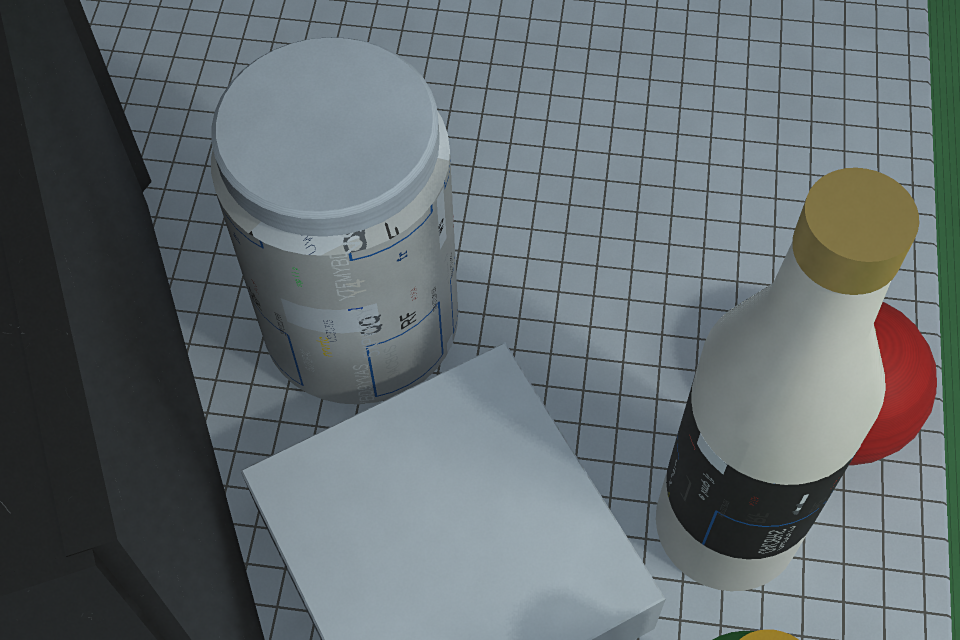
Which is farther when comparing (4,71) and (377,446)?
(377,446)

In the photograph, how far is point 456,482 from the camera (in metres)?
0.514

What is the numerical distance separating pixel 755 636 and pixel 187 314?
1.013 feet

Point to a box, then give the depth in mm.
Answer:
(452, 520), 506 mm

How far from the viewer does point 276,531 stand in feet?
1.657

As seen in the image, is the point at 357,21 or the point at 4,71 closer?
the point at 4,71

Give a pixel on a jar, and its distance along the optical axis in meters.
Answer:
(340, 215), 0.450 meters

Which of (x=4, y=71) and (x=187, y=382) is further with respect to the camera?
(x=187, y=382)

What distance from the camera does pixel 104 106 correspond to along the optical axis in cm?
54.9

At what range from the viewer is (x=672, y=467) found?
497 millimetres

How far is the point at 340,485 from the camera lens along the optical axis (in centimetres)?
51.4

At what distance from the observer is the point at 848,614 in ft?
1.735

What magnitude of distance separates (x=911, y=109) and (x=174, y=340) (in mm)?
377

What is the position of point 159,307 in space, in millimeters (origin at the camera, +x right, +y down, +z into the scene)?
(-125, -5, 513)

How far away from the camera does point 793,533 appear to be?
1.581 ft

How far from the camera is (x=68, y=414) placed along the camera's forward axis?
0.858ft

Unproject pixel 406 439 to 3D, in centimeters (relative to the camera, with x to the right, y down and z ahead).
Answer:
(-2.9, 4.8, 52.3)

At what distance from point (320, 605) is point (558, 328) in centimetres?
17.5

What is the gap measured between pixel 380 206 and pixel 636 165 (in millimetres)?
218
